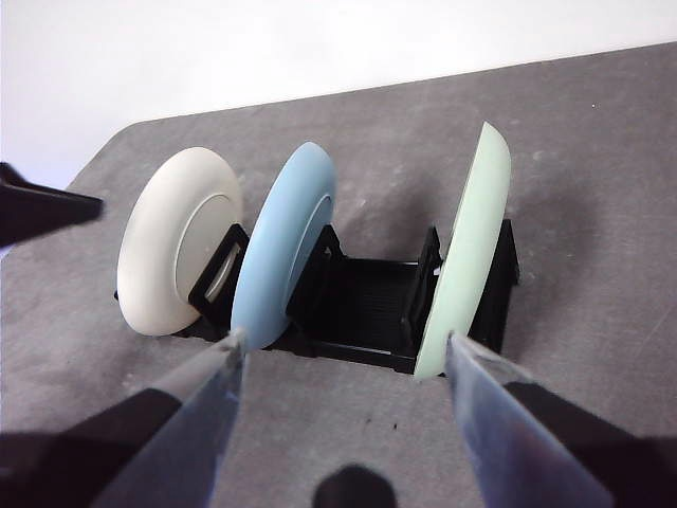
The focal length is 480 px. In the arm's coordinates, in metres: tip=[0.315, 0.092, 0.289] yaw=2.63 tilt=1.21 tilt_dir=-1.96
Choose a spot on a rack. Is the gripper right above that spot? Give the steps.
Rack: at (364, 308)
Going straight down, the gripper lands: below the picture
Gap right in the picture ≈ -0.058 m
Gap up in the picture ≈ 0.235 m
Picture right, in the arm's axes = (cos(yaw), sin(yaw)) = (cos(2.63), sin(2.63)) = (-0.872, 0.490)
Picture up, in the arm's axes = (-sin(yaw), cos(yaw)) = (-0.490, -0.872)
Move = gap right × picture right + gap up × picture up = -0.058 × (-0.872, 0.490) + 0.235 × (-0.490, -0.872) = (-0.065, -0.233) m
New position = tip + move = (0.315, 0.092) + (-0.065, -0.233) = (0.250, -0.141) m
Length of the move = √((-0.065)² + (-0.233)²) = 0.242 m
Lined up (within 0.02 m)? 0.242 ≥ 0.02, so no
